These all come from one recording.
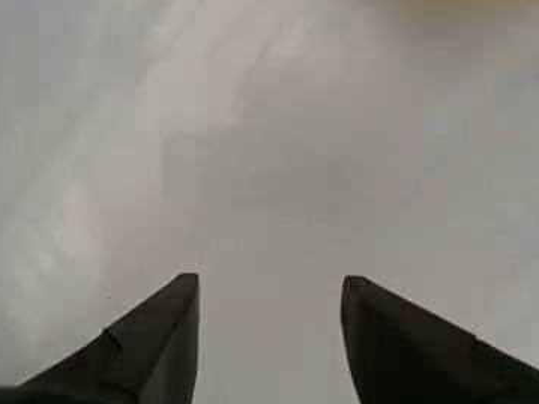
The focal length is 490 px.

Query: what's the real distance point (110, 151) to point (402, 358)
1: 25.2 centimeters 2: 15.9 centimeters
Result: 2
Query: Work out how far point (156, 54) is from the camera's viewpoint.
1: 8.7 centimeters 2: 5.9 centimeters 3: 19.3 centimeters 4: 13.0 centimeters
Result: 3
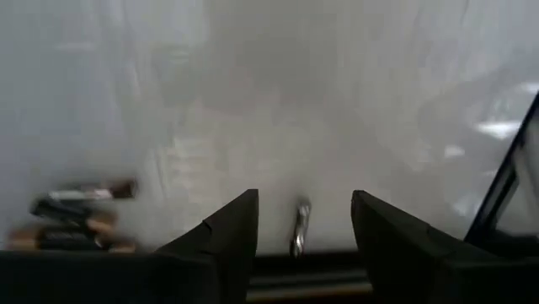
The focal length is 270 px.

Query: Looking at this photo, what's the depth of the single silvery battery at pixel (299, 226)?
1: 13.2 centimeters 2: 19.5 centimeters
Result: 2
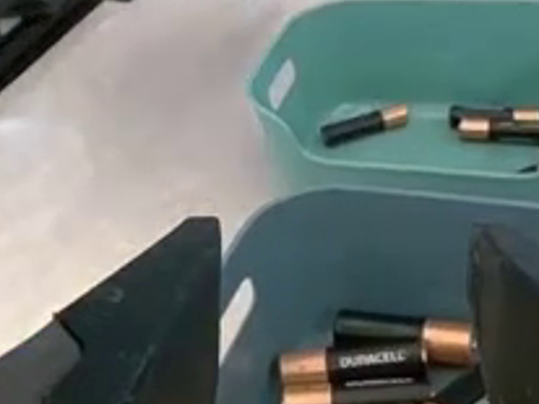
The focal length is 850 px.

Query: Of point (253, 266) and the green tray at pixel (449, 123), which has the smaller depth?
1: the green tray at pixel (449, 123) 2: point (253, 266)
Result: 2
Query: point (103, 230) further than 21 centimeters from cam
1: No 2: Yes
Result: 2
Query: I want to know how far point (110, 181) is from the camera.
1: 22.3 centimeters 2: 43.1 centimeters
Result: 2
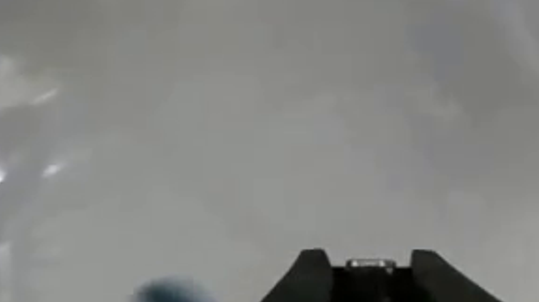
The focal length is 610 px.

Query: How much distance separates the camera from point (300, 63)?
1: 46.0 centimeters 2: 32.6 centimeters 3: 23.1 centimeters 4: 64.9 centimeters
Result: 2
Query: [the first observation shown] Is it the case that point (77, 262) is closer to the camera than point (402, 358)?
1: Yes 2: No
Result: 2
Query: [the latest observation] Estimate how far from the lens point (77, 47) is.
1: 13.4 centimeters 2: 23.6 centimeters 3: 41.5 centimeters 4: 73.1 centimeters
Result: 3
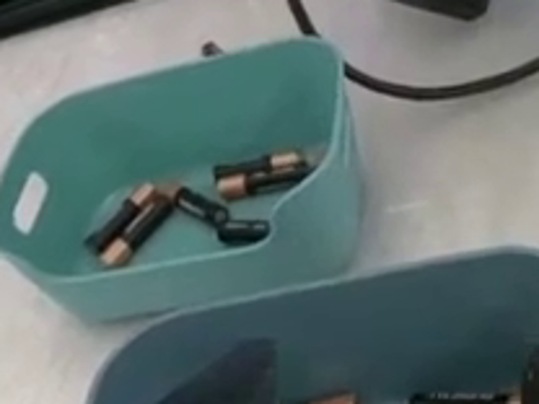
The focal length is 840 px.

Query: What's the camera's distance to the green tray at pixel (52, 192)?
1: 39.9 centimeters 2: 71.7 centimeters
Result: 1
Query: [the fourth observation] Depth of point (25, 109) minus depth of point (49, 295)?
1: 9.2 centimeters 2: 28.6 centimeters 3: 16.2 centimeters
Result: 1
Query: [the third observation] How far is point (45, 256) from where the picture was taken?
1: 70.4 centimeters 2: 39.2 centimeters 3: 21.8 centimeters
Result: 2
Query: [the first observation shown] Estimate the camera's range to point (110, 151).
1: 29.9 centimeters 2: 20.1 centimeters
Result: 2
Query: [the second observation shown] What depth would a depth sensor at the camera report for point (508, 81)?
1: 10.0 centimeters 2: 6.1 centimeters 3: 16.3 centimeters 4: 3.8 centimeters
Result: 3
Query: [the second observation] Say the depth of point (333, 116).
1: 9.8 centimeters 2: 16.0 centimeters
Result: 2
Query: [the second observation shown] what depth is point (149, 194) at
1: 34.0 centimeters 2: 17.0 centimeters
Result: 2
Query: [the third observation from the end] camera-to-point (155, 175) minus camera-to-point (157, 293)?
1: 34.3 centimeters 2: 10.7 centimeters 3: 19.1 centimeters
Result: 1
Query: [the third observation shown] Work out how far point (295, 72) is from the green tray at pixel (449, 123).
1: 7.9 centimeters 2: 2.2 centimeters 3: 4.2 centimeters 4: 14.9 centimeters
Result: 1
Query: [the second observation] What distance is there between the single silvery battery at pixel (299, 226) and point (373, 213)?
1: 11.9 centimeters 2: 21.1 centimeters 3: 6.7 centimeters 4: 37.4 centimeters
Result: 1
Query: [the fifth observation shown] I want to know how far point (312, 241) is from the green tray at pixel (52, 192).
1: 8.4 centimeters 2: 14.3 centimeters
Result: 2
